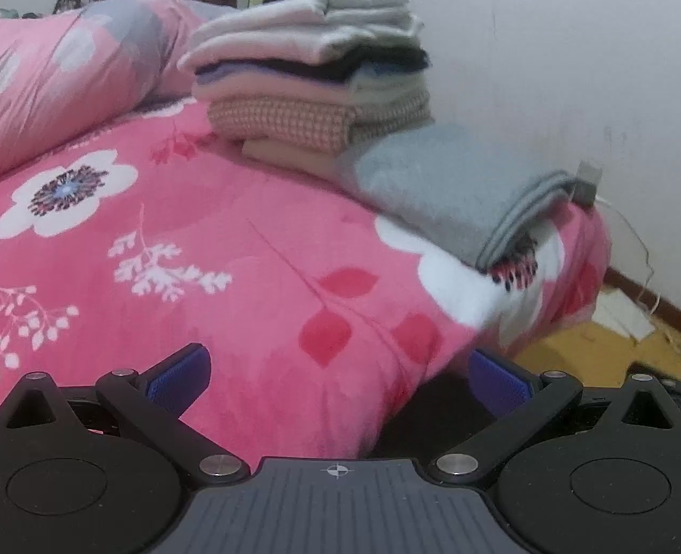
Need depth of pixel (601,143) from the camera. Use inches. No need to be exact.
42 in, roughly.
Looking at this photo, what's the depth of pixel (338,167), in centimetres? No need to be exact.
I'd say 48 cm.
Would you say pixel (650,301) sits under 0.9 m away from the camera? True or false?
false
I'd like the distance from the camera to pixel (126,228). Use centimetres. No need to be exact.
Roughly 42 cm.
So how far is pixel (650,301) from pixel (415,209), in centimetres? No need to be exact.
roughly 132 cm
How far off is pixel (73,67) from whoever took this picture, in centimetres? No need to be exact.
Maybe 56 cm.
